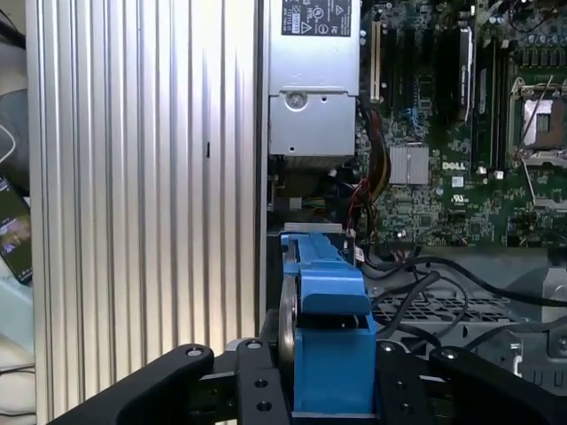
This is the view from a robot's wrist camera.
### what depth is the point at (x=91, y=19) at
A rough figure will do. Answer in a sentence.
Seen from the camera, the point at (x=91, y=19) lies at a depth of 16 inches.

### From this vantage point, how far off is the point at (x=425, y=240)? A rough figure will do. Answer in a sentence.
The point at (x=425, y=240) has a depth from the camera of 16 inches.

### From the camera, how far is the point at (x=400, y=237)? A rough figure will do. Answer in a sentence.
Relative to the camera, the point at (x=400, y=237) sits at a depth of 16 inches.

### Find the depth of the point at (x=21, y=372). A rough figure will do. Answer in a sentence.
In this image, the depth of the point at (x=21, y=372) is roughly 22 inches.

### Camera-to-point at (x=484, y=138) range? A rough figure will do. Answer in a sentence.
From where the picture was taken, the point at (x=484, y=138) is about 15 inches away.

